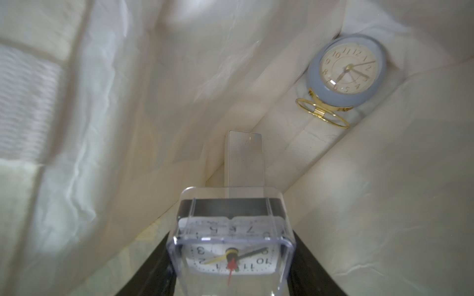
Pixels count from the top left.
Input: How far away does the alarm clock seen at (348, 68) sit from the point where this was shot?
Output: Estimated at 21.1 centimeters.
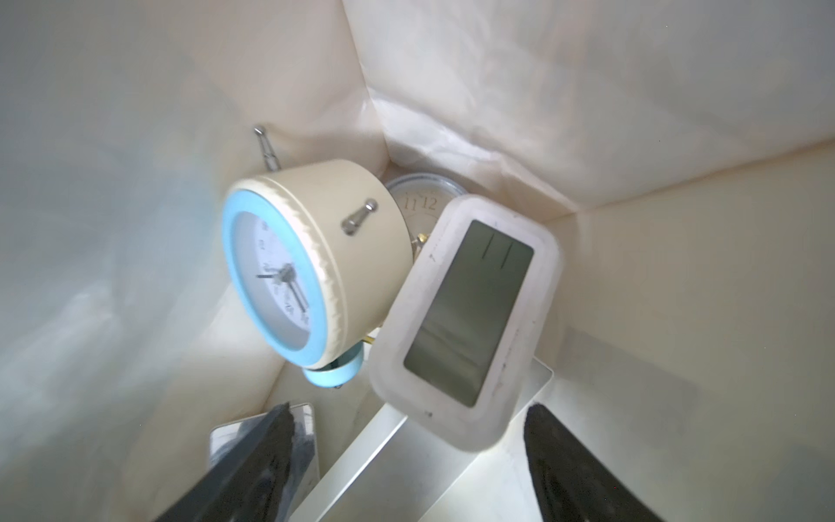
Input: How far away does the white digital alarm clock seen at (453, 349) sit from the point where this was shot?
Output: Estimated at 10.9 centimeters.
